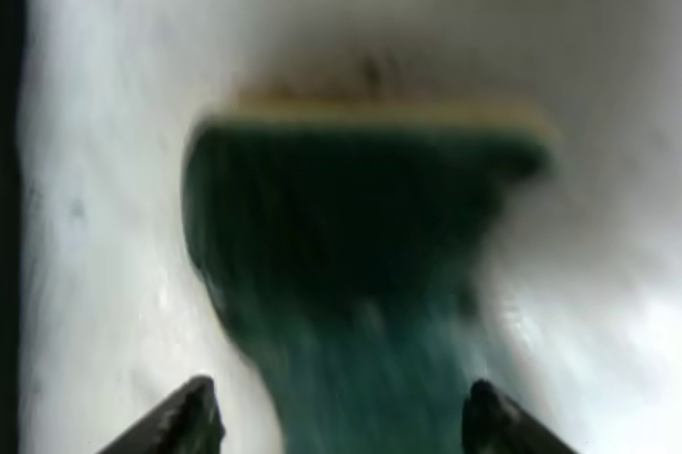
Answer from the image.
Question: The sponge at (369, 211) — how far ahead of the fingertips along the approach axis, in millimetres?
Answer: 27 mm

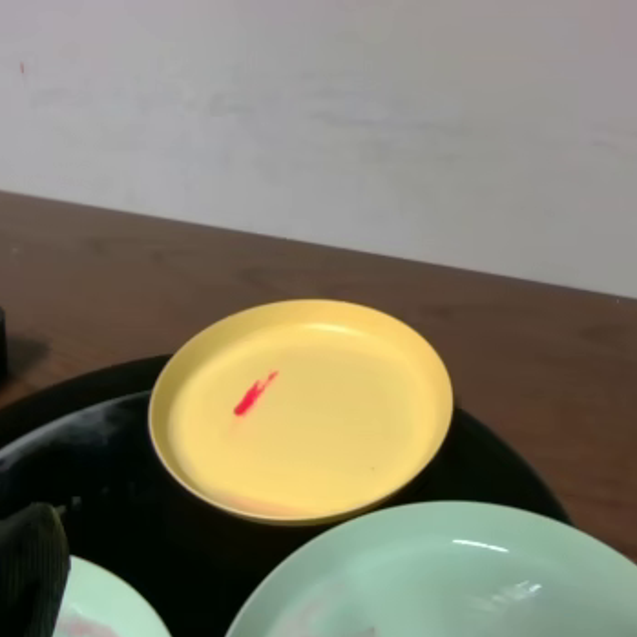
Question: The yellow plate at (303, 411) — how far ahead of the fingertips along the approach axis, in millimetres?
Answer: 243 mm

